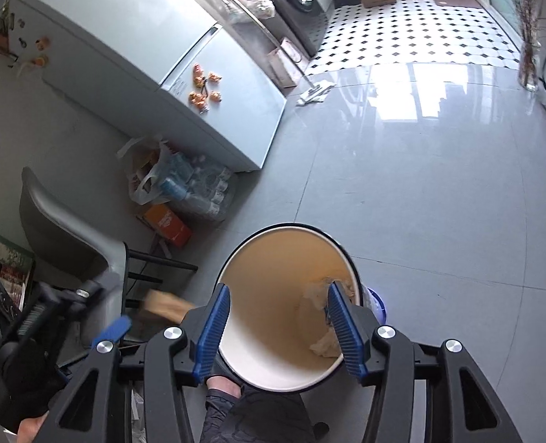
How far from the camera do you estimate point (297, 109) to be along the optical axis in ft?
3.610

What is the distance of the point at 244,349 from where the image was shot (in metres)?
0.351

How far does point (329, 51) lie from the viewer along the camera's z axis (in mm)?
1191

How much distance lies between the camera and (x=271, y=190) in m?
0.977

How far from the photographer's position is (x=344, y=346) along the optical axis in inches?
3.37

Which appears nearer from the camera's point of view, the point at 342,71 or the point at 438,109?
the point at 438,109

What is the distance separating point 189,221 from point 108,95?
0.743 metres

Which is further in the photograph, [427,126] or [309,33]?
[309,33]

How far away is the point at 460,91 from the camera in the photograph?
0.639m

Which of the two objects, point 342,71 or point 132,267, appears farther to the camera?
point 132,267

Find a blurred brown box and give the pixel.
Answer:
(163, 305)

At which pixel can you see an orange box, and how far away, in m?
(167, 225), 1.069 m

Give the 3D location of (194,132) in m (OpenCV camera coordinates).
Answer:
(-0.307, -0.346, 0.859)

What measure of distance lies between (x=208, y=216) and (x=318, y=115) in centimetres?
66.9

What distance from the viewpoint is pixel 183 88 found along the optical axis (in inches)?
27.19

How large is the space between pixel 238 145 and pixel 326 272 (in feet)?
2.169

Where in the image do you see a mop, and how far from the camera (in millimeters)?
[314, 91], 1076 millimeters

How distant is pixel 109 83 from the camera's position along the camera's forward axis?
0.613 metres

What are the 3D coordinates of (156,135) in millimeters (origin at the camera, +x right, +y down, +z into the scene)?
(-520, -383, 934)

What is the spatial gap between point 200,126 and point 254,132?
0.831 feet

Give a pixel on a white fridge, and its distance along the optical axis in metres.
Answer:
[183,74], 0.678 metres

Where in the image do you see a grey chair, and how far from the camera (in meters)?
[69,223], 0.558 meters
